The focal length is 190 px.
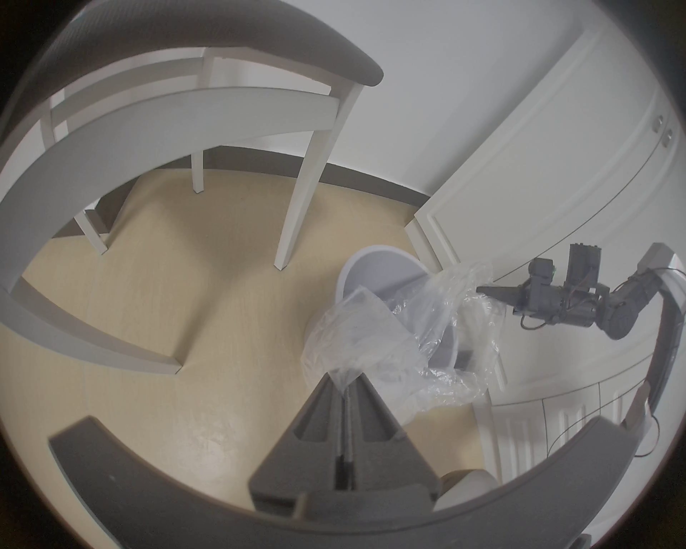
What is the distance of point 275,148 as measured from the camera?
21.41 inches

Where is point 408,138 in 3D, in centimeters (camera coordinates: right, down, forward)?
(26.8, -54.9, 61.5)

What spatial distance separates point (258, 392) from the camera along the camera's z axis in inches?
12.18

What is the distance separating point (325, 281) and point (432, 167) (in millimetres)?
779

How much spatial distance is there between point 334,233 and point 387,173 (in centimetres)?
43.0

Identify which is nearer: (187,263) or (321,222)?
(187,263)

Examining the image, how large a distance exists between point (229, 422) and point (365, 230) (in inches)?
27.27

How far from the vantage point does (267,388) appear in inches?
12.59

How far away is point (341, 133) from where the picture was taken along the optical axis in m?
0.557

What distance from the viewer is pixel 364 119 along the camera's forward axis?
522 millimetres

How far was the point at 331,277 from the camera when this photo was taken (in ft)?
1.700

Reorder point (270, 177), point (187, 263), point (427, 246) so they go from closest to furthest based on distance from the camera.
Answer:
point (187, 263) → point (270, 177) → point (427, 246)

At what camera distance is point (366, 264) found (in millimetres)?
301

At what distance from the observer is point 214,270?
38.0cm

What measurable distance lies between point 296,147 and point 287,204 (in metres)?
0.219

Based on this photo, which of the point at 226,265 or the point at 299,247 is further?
the point at 299,247

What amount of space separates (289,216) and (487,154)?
25.56 inches

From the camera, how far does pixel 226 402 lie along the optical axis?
0.272 m

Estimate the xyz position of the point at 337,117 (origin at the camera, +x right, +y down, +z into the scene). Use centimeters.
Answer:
(-0.5, -18.5, 17.7)

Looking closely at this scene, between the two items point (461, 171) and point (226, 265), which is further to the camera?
point (461, 171)

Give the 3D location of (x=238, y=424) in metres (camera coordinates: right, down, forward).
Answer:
(-0.197, 0.285, 0.262)

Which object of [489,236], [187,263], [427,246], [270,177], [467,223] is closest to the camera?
[187,263]

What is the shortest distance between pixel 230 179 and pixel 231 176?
0.021 m
